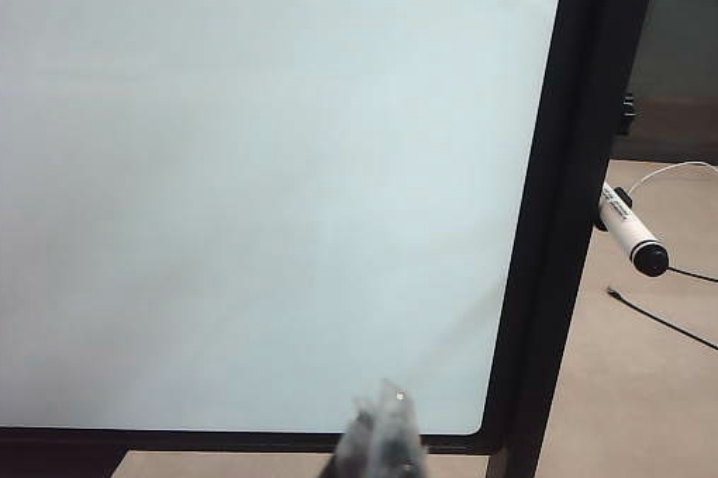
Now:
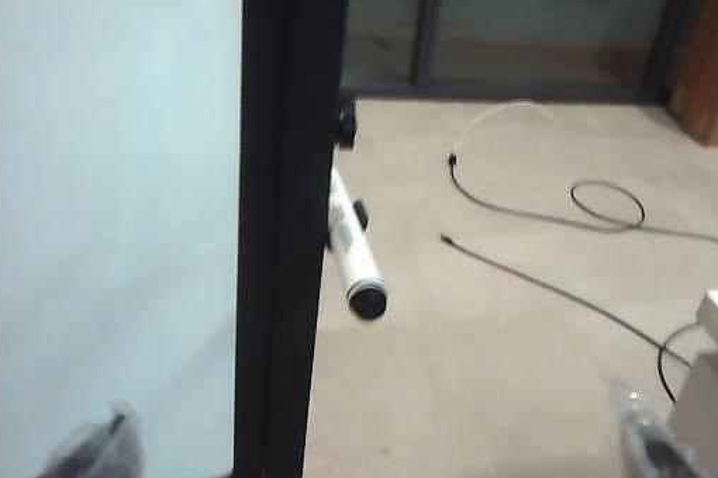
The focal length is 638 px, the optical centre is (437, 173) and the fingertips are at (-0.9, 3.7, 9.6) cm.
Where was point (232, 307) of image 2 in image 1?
[503, 272]
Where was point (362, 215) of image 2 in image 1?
[626, 198]
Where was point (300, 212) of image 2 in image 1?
[580, 189]
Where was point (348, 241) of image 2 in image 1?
[623, 213]
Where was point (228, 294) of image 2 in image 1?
[500, 260]
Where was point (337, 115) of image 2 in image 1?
[622, 103]
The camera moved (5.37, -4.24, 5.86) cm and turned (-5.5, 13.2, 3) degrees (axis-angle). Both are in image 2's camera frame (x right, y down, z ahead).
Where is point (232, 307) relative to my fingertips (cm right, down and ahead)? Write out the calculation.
In image 1: (503, 272)
Lens distortion: small
With the camera's turn undone = (503, 272) rotated by (5.5, -13.2, -3) degrees = (359, 210)
Disparity in x = 359 - 232 = 127 px
Pixels from centre = 359 - 437 = -78 px
Depth = (focal length * move right - pixels from centre * move ahead) / disparity = (638 * 5.37 - (-78) * 5.86) / 127 = (3426.06 - (-457.08)) / 127 = 3883.14 / 127 = 30.6 cm
Right of the camera = (x - centre x) * depth / focal length = (232 - 437) * 30.6 / 638 = -9.8 cm
Down from the camera = (y - centre y) * depth / focal length = (307 - 173) * 30.6 / 638 = 6.4 cm
Offset = (right, down, depth) - fingertips = (-9.8, 6.4, 30.6) - (-0.9, 3.7, 9.6) = (-8.9, 2.7, 21.0) cm
Between the fingers? no
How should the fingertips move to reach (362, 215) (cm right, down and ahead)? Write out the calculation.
In image 1: (626, 198)
Lens distortion: small
With the camera's turn undone = (626, 198) rotated by (5.5, -13.2, -3) degrees = (473, 131)
Disparity in x = 473 - 362 = 111 px
Pixels from centre = 473 - 437 = 36 px
Depth = (focal length * move right - pixels from centre * move ahead) / disparity = (638 * 5.37 - 36 * 5.86) / 111 = (3426.06 - 210.96) / 111 = 3215.1 / 111 = 29.0 cm
Right of the camera = (x - centre x) * depth / focal length = (362 - 437) * 29.0 / 638 = -3.4 cm
Down from the camera = (y - centre y) * depth / focal length = (215 - 173) * 29.0 / 638 = 1.9 cm
Offset = (right, down, depth) - fingertips = (-3.4, 1.9, 29.0) - (-0.9, 3.7, 9.6) = (-2.5, -1.8, 19.4) cm
Between the fingers? no
